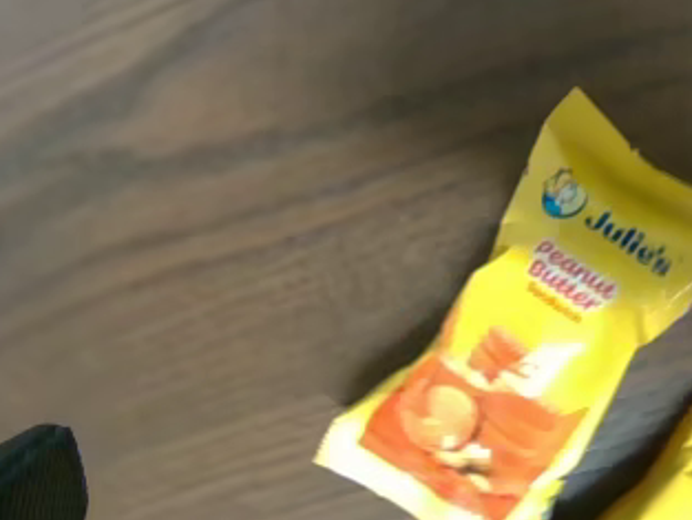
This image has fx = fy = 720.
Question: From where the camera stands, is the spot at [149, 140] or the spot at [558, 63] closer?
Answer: In the comparison between the spot at [149, 140] and the spot at [558, 63], the closer to the camera is the spot at [558, 63].

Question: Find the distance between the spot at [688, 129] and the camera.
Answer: As far as I can tell, the spot at [688, 129] is 197 mm from the camera.

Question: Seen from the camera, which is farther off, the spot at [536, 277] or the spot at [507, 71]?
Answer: Checking the spot at [536, 277] against the spot at [507, 71], the farther from the camera turns out to be the spot at [507, 71].

